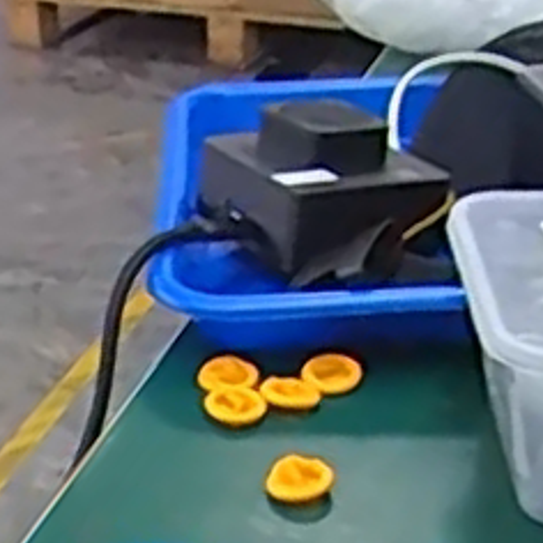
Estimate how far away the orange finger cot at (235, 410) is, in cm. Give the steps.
Edge pixels: (202, 401), (267, 414)
Real size ≈ 2.2 cm
Size in pixels = √((267 − 202)² + (414 − 401)²) = 66 px
Focal length ≈ 1350 px
Distance from the camera = focal length × real size ÷ size in pixels = 1350 × 2.2 ÷ 66 = 45.0 cm
